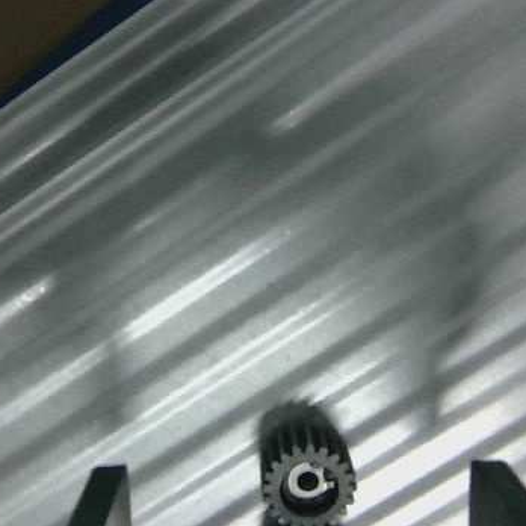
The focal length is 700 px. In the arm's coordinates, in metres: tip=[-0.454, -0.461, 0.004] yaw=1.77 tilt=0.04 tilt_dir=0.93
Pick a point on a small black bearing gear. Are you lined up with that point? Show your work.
Small black bearing gear: at (307, 466)
Going straight down, the gripper lands at: (295, 488)
Error right in the image ~ 0.002 m
Error up in the image ~ 0.005 m
Image right, in the arm's axes = (cos(yaw), sin(yaw)) = (cos(1.77), sin(1.77)) = (-0.198, 0.980)
Image up, in the arm's axes = (-sin(yaw), cos(yaw)) = (-0.980, -0.198)
Move = error right * image right + error up * image up = 0.002 * (-0.198, 0.980) + 0.005 * (-0.980, -0.198) = (-0.005, 0.001) m
Goal = tip + move = (-0.454, -0.461) + (-0.005, 0.001) = (-0.459, -0.460) m
Distance to move = sqrt((-0.005)**2 + 0.001**2) = 0.005 m
Lined up (within 0.02 m)? 0.005 < 0.02, so yes
